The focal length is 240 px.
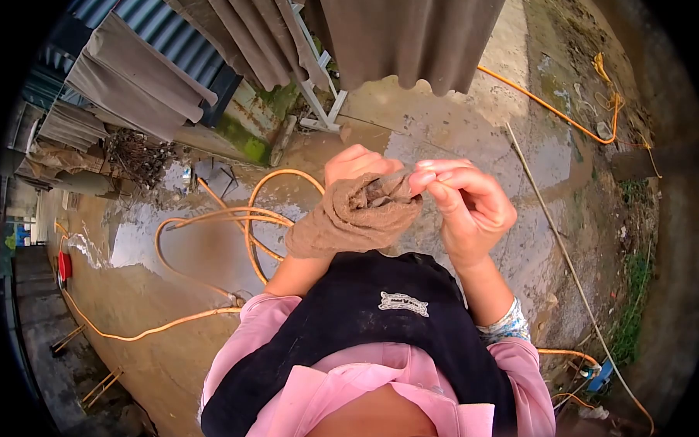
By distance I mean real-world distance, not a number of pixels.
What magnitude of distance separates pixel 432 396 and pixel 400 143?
1470 mm

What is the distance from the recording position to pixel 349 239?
17.8 centimetres

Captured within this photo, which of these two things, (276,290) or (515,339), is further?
(276,290)

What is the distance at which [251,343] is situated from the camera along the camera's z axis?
0.716 feet

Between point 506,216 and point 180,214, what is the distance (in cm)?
200.2

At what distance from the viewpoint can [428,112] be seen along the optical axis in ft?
4.618

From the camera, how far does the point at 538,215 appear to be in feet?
4.233

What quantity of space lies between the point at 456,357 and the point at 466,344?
0.029 meters

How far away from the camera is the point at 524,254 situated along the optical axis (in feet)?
4.237

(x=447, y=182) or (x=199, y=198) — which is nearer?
(x=447, y=182)

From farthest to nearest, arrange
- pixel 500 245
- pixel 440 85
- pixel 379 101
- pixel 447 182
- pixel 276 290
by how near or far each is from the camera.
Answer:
pixel 379 101 → pixel 500 245 → pixel 440 85 → pixel 276 290 → pixel 447 182

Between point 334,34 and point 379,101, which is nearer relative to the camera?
point 334,34

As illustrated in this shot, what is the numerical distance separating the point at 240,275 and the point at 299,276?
1301mm

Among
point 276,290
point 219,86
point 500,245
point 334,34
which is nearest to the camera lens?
point 276,290

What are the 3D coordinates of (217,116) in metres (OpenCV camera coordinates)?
(-0.526, -0.410, 0.775)

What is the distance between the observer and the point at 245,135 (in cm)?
110.0

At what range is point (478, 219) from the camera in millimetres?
186

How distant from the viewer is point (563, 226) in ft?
4.092

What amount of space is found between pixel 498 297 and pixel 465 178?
196 millimetres

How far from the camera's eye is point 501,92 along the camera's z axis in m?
1.331

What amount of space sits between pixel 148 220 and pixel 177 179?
1.609 feet

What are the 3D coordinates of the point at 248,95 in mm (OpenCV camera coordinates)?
(-513, -626, 1014)

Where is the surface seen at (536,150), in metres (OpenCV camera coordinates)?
(1.396, -0.536, 1.321)
